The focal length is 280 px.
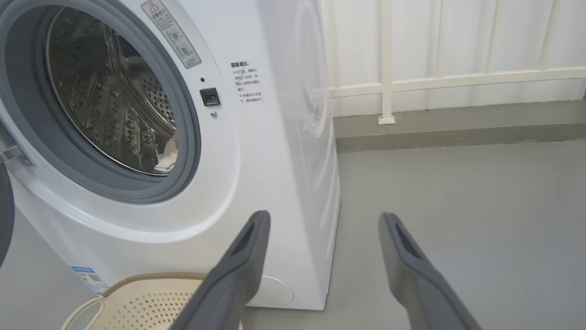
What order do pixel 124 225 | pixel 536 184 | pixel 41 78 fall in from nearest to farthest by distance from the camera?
pixel 41 78
pixel 124 225
pixel 536 184

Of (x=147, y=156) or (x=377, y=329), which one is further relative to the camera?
(x=147, y=156)

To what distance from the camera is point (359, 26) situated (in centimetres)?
97.7

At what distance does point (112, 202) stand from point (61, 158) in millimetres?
106

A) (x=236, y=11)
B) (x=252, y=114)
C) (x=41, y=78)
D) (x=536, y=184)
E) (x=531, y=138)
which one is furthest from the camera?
(x=531, y=138)

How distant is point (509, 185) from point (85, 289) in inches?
48.67

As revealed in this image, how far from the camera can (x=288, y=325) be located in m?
0.533

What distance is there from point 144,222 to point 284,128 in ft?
1.124

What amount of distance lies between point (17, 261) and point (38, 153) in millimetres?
694

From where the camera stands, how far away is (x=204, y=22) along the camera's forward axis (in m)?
0.300

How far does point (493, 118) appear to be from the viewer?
103.1cm

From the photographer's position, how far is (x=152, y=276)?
546 mm

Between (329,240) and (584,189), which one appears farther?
(584,189)

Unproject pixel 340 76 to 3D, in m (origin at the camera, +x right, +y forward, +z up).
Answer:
(0.188, 1.075, 0.347)

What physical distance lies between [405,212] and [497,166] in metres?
0.415

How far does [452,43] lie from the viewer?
0.981 metres

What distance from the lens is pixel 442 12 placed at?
0.916 metres

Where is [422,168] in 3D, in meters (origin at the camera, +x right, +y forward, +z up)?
(0.469, 0.960, -0.012)

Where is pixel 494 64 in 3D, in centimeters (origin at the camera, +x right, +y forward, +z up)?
(77.0, 98.3, 38.7)

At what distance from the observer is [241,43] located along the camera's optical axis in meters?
0.303

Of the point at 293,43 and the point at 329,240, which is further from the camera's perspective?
the point at 329,240

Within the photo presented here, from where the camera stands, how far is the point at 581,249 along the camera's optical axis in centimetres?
53.1

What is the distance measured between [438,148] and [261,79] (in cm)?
98.0
